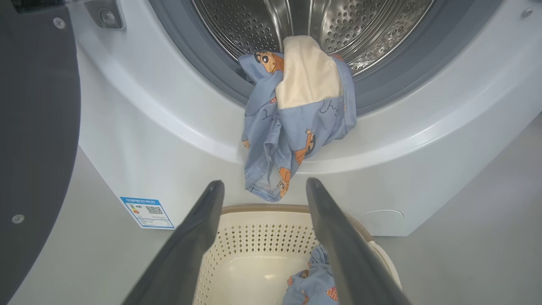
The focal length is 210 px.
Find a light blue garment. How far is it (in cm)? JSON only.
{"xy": [286, 134], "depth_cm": 22.8}
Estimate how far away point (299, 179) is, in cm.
31.8
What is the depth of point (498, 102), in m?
0.22
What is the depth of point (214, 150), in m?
0.28
